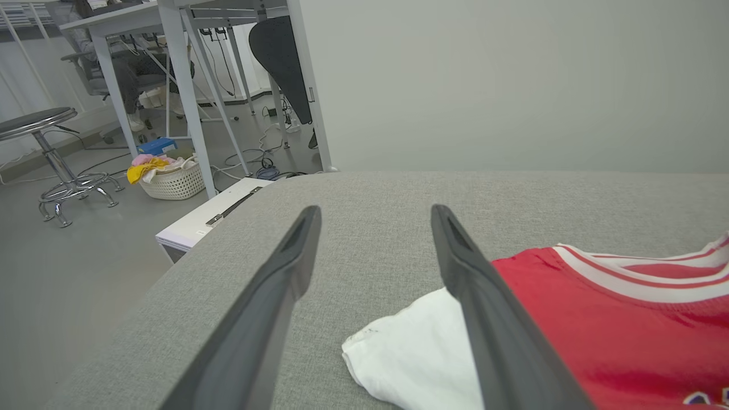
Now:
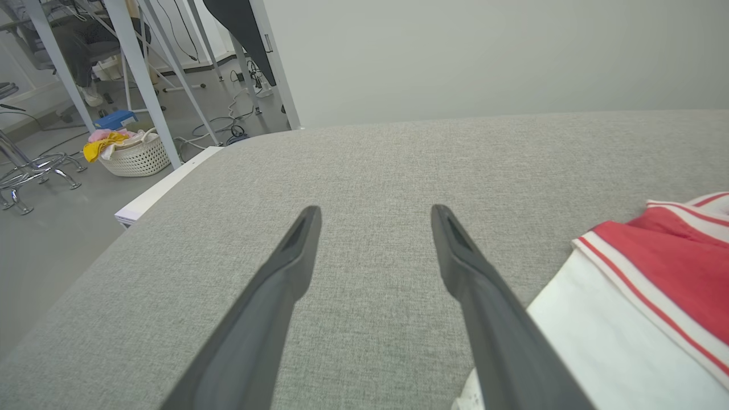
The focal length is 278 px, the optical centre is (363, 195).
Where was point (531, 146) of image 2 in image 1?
[544, 203]
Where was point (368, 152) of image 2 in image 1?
[401, 199]
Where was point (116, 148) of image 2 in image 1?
[157, 172]
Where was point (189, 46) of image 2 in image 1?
[228, 82]
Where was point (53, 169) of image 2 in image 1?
[96, 188]
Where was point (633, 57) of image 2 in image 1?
[642, 121]
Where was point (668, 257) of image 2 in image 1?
[657, 307]
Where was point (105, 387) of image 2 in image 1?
hidden
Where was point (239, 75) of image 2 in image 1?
[271, 111]
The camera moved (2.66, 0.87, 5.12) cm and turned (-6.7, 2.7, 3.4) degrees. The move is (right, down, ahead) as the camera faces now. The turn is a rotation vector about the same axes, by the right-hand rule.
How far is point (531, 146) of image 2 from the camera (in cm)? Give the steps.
In image 1: (544, 203)
Lens distortion: small
Corrected for the turn = (544, 203) rotated by (6.7, -2.7, -3.4) degrees = (526, 161)
Shift in y = 161 - 146 = 15 px
Pixels from centre = 161 - 195 = -34 px
Depth = (focal length × move down - pixels from centre × move ahead) / shift = (278 × 0.87 - (-34) × 5.12) / 15 = (241.86 - (-174.08)) / 15 = 415.94 / 15 = 27.7 cm
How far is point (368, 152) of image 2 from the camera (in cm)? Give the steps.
In image 1: (401, 199)
Lens distortion: small
Corrected for the turn = (401, 199) rotated by (6.7, -2.7, -3.4) degrees = (387, 165)
Shift in x = 387 - 368 = 19 px
Pixels from centre = 387 - 363 = 24 px
Depth = (focal length × move right - pixels from centre × move ahead) / shift = (278 × 2.66 - 24 × 5.12) / 19 = (739.48 - 122.88) / 19 = 616.6 / 19 = 32.5 cm
